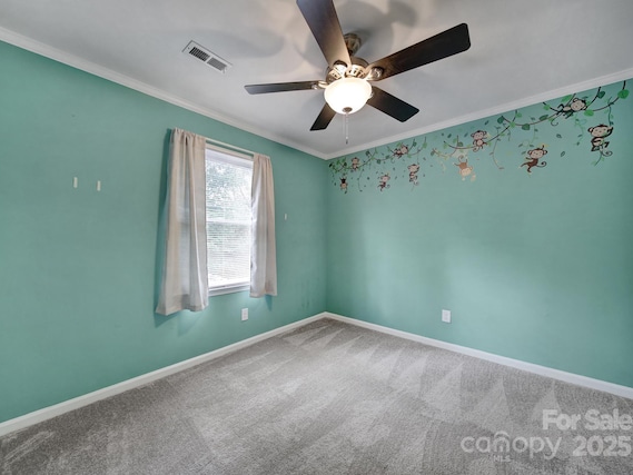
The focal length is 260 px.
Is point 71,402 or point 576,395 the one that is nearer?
point 71,402

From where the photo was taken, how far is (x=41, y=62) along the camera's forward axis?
167cm

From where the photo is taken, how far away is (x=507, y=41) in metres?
1.79

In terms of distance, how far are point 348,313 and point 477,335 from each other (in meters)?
1.55

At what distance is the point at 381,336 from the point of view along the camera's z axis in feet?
10.9

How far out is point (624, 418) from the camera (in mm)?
1924

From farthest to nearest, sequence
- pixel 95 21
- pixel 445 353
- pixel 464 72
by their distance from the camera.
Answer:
pixel 445 353
pixel 464 72
pixel 95 21

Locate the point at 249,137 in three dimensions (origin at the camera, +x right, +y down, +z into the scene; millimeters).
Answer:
(-775, -1139, 2960)

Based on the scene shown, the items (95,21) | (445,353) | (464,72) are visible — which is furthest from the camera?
(445,353)

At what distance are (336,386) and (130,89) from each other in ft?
9.79

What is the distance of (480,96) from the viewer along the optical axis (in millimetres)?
2459

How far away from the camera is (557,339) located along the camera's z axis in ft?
8.00

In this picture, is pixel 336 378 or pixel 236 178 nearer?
pixel 336 378

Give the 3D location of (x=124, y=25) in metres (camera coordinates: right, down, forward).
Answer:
(-1.18, -1.30, 1.54)

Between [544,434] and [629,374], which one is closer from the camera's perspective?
[544,434]

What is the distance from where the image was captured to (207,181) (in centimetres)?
264

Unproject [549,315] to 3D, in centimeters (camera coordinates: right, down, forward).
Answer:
(206, 69, 248)

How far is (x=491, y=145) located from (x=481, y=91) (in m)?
0.58

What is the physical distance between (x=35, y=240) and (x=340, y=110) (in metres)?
2.18

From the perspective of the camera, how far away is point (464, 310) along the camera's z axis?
2887mm

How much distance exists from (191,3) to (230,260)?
2.13m

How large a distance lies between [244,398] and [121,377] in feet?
3.29

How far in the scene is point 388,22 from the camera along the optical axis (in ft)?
5.22
